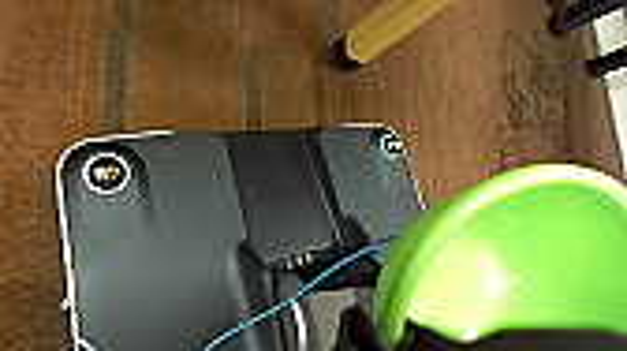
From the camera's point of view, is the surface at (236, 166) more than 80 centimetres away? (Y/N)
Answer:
N
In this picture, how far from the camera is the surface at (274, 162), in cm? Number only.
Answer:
62.7
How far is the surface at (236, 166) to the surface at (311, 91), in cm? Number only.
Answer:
50.2
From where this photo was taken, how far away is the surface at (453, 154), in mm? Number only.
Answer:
1293
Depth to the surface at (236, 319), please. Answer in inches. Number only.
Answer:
18.6
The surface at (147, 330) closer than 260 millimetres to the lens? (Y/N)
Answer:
N
